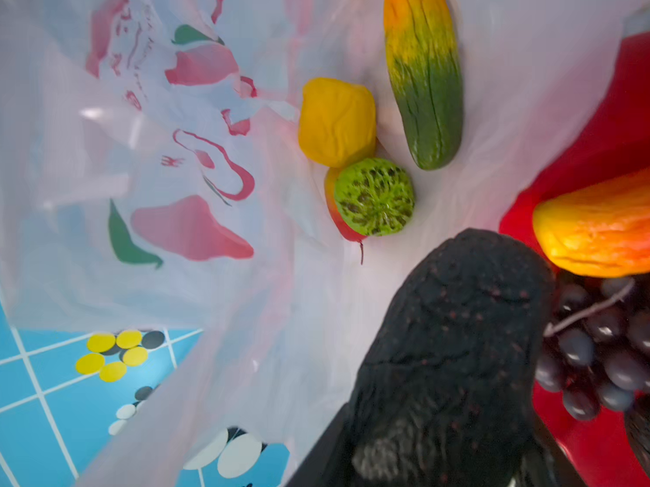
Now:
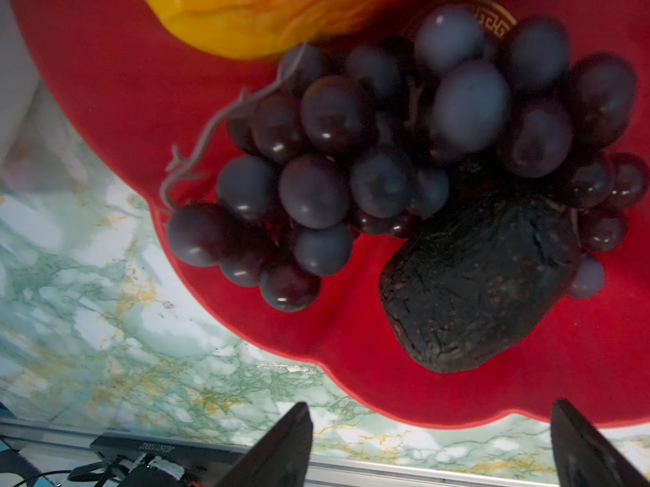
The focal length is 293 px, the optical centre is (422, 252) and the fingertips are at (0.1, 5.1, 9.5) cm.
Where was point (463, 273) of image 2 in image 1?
out of view
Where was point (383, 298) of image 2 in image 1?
[633, 427]
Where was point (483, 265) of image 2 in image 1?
out of view
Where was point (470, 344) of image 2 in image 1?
out of view
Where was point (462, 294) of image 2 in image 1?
out of view
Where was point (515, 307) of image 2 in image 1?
out of view
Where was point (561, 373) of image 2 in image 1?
out of view
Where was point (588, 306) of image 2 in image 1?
out of view
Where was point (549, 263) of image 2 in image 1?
out of view
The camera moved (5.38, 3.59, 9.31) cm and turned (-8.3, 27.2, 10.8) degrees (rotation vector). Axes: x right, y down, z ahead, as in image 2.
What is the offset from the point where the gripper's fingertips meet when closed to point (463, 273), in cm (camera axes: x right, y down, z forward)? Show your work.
Same point in image 1: out of view, so can't triangulate
Estimated depth ≈ 9.1 cm
Right of the camera = (x − centre x) × depth / focal length = (463 − 422) × 9.1 / 293 = 1.3 cm
Down from the camera = (y − centre y) × depth / focal length = (273 − 252) × 9.1 / 293 = 0.7 cm
Offset = (right, down, depth) − fingertips = (1.3, 0.7, 9.1) − (0.1, 5.1, 9.5) = (1.2, -4.4, -0.4) cm
Is that point where the fingertips would close? no
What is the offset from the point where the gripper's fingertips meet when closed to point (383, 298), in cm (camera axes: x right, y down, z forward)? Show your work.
Same point in image 1: (633, 427)
Lens distortion: small
With the camera's turn undone = (633, 427) rotated by (8.3, -27.2, -10.8) degrees = (478, 327)
Parallax in x = 478 − 383 = 95 px
Pixels from centre = 478 − 422 = 56 px
Depth = (focal length × move right − pixels from centre × move ahead) / parallax = (293 × 5.38 − 56 × 9.31) / 95 = (1576.34 − 521.36) / 95 = 1054.98 / 95 = 11.1 cm
Right of the camera = (x − centre x) × depth / focal length = (383 − 422) × 11.1 / 293 = -1.5 cm
Down from the camera = (y − centre y) × depth / focal length = (298 − 252) × 11.1 / 293 = 1.7 cm
Offset = (right, down, depth) − fingertips = (-1.5, 1.7, 11.1) − (0.1, 5.1, 9.5) = (-1.6, -3.4, 1.6) cm
Is that point where the fingertips would close? no
